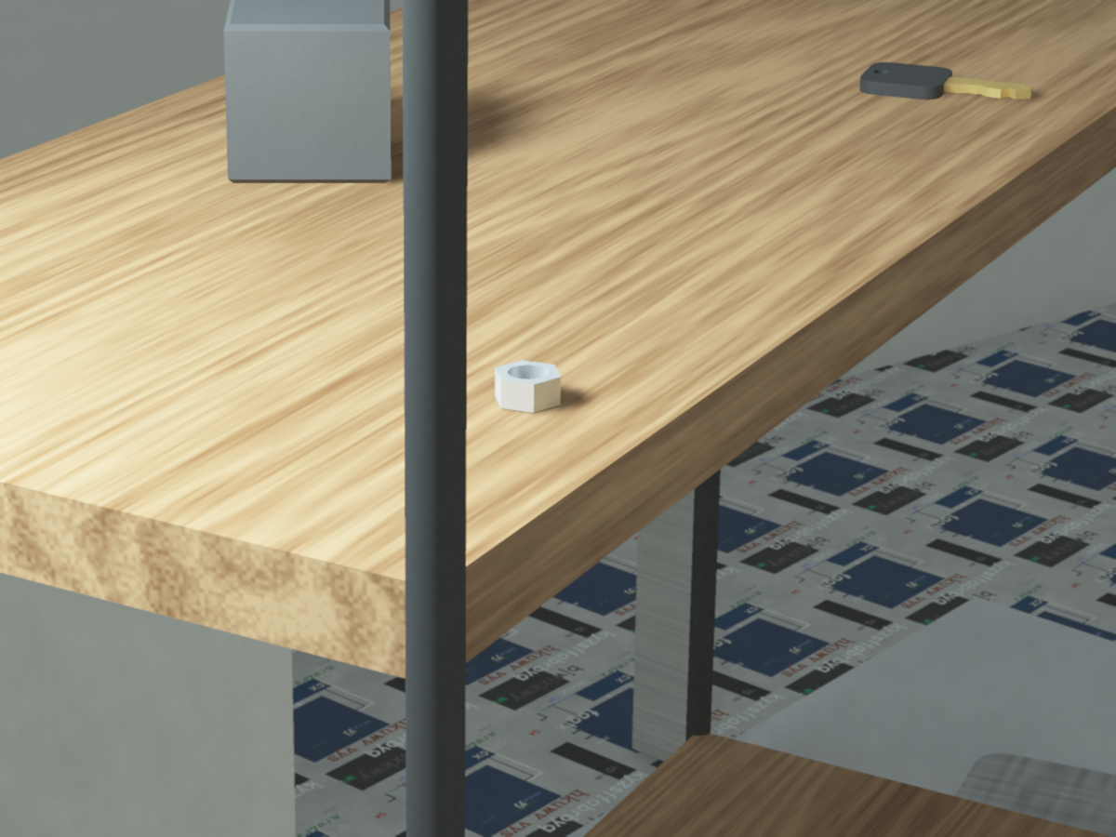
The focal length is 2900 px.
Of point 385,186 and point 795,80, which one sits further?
point 795,80

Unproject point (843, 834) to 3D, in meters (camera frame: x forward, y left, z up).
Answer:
(0.908, -0.090, -0.130)

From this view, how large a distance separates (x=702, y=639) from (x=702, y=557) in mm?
29

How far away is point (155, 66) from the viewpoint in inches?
123.88

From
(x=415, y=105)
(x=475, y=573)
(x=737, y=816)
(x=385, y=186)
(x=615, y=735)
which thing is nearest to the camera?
(x=415, y=105)

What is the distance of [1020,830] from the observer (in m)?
0.91

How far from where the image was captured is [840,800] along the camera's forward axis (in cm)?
92.8

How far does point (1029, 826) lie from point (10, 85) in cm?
230.1

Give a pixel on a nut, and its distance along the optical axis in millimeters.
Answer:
[527,387], 456 millimeters

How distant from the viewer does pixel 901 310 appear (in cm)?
54.0

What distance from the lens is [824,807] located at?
0.92 metres

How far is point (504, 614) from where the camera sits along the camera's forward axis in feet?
1.36

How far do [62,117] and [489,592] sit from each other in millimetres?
2756

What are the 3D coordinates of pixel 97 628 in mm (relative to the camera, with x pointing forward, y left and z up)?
(2197, 349, -159)

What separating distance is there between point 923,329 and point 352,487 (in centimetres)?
364.4

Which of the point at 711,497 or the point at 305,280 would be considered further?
the point at 711,497

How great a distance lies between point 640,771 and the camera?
9.513 ft

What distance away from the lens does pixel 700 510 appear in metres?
0.94
